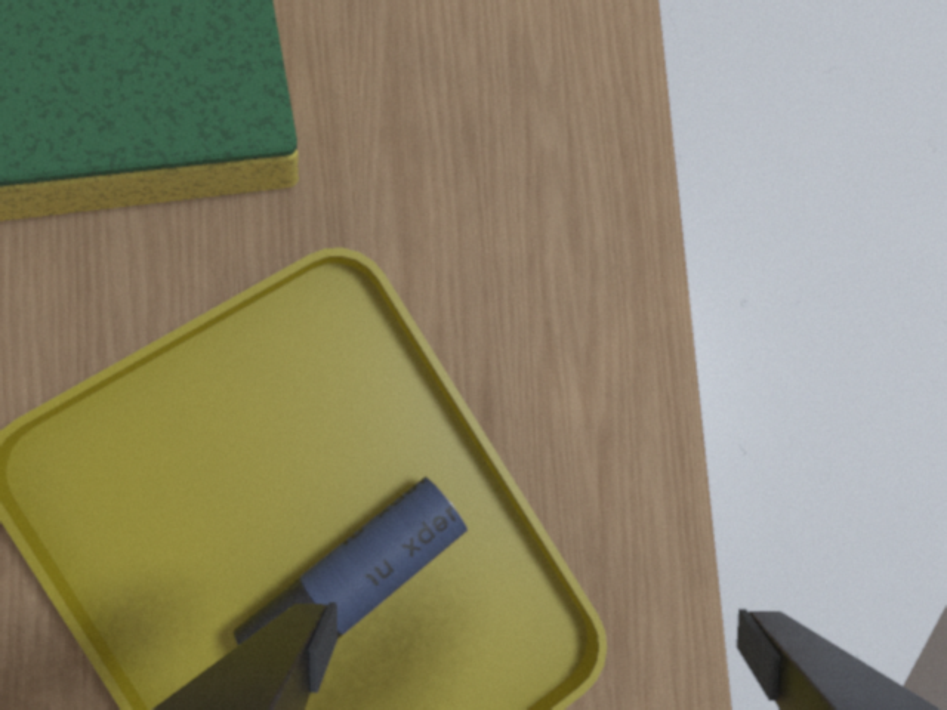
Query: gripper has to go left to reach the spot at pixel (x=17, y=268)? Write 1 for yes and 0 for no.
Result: 1
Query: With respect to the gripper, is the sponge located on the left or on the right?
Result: Left
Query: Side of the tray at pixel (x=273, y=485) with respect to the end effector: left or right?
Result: Left
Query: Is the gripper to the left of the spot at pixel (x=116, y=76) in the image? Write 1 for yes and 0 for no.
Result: 0
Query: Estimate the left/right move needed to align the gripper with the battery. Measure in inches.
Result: Left by 1.6 inches
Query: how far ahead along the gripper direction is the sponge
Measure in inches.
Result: 3.1 inches
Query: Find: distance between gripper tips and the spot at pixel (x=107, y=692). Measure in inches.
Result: 5.9 inches
